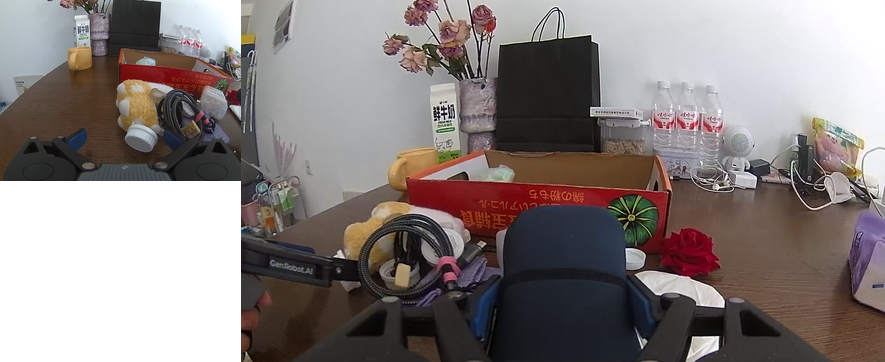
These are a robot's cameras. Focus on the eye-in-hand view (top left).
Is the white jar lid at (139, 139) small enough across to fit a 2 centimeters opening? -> No
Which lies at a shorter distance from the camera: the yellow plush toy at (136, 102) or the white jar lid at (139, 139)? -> white jar lid
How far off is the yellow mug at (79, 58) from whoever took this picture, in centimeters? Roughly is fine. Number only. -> 40
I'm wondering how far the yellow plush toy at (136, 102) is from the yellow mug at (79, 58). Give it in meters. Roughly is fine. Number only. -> 0.33
